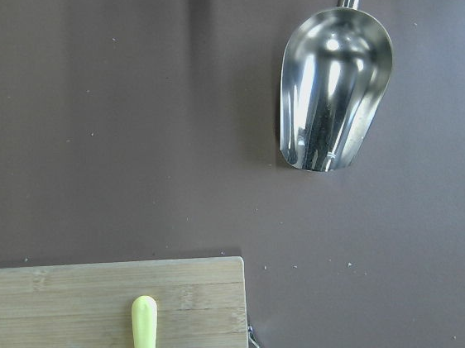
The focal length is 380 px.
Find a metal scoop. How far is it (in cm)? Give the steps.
Position in the image: (338, 54)
Endpoints: (284, 58), (391, 63)
Size in pixels = √((391 − 284)² + (63 − 58)²) = 107 px
Actual size ≈ 9.4 cm
Distance = focal length × actual size / size in pixels = 380 × 9.4 / 107 = 33.4 cm
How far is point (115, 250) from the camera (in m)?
0.365
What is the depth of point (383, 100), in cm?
37.7
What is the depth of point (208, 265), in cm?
34.9
